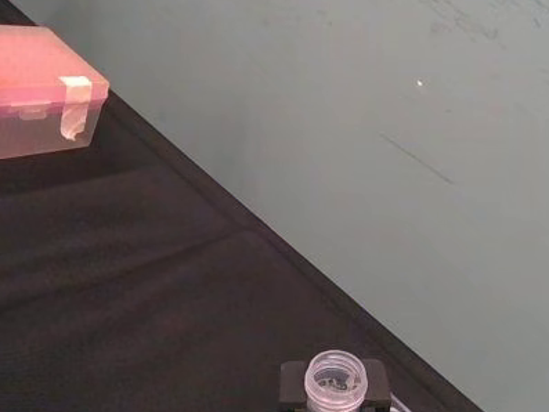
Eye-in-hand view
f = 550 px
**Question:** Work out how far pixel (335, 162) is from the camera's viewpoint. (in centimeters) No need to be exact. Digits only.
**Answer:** 76

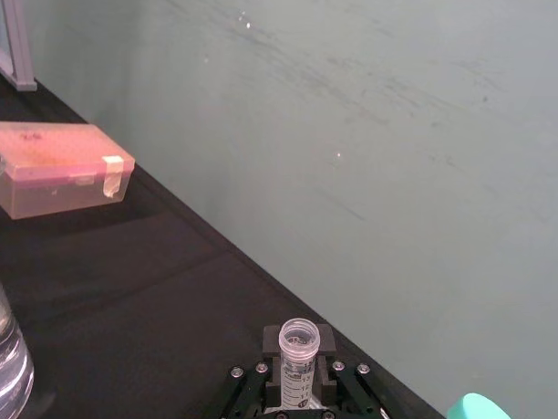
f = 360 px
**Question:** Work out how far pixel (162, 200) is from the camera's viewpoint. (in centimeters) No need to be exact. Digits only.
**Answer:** 44

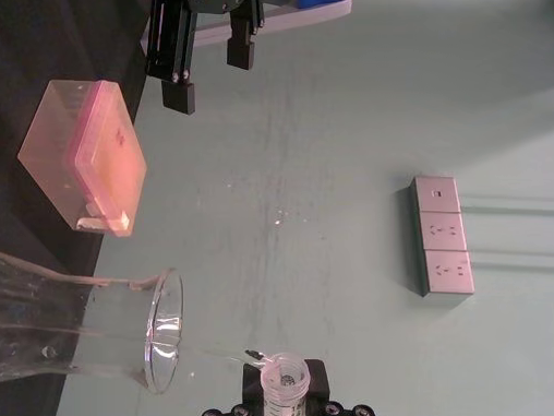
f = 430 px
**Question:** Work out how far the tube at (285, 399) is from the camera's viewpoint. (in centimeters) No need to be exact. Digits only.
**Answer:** 14

